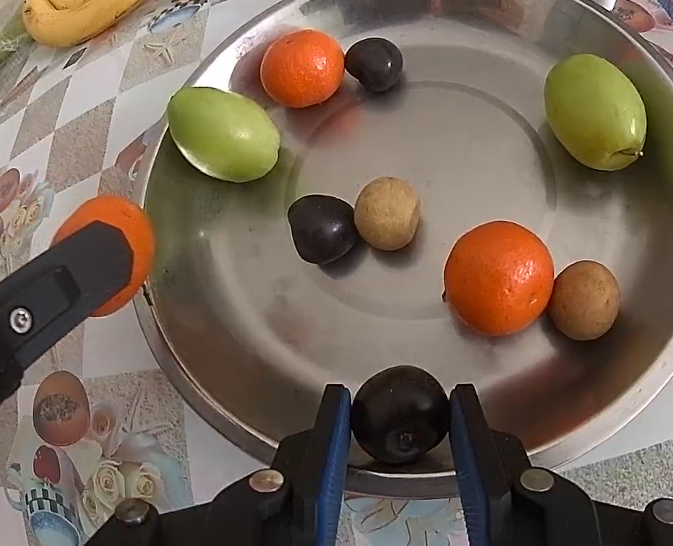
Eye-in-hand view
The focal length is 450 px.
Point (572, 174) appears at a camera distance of 16.0 cm.
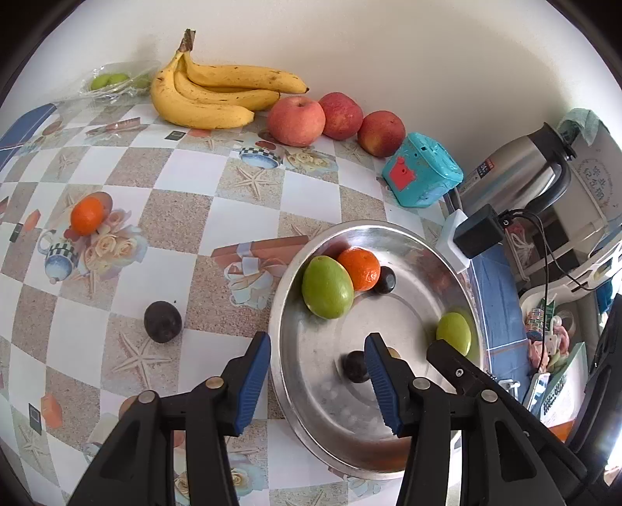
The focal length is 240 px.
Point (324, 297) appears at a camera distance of 16.8 cm.
